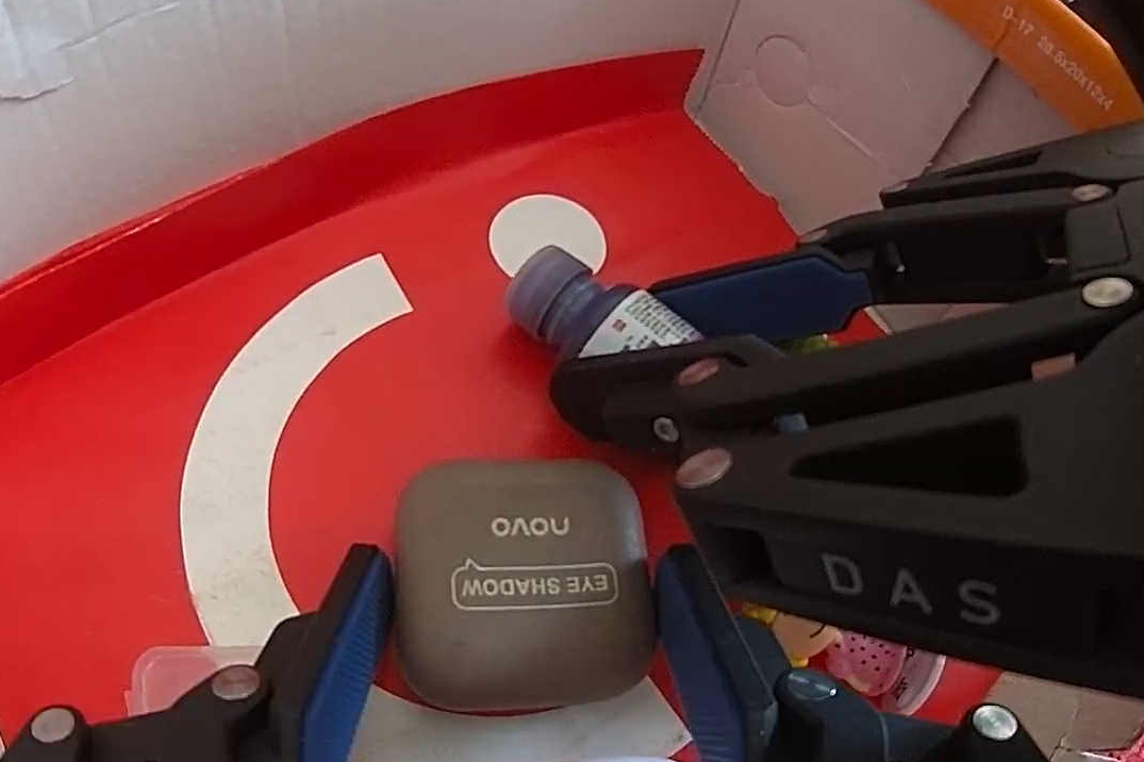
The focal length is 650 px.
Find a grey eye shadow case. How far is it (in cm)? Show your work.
Position in the image: (521, 594)
Endpoints: (394, 589), (648, 584)
Apparent size = √((648 - 394)² + (589 - 584)²) = 254 px
Real size ≈ 4.5 cm
Depth = focal length × real size / apparent size = 650 × 4.5 / 254 = 11.5 cm
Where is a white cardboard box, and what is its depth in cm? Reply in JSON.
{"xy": [202, 9], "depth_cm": 9.4}
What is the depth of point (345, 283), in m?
0.151
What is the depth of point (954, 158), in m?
0.138
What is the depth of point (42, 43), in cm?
8.1
